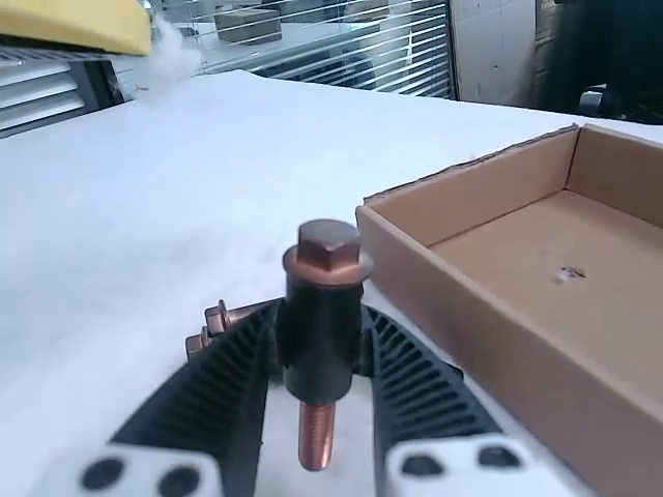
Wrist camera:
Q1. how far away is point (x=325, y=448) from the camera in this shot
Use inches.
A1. 5.2

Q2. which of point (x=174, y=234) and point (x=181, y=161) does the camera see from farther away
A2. point (x=181, y=161)

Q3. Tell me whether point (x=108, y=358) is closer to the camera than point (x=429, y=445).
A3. Nope.

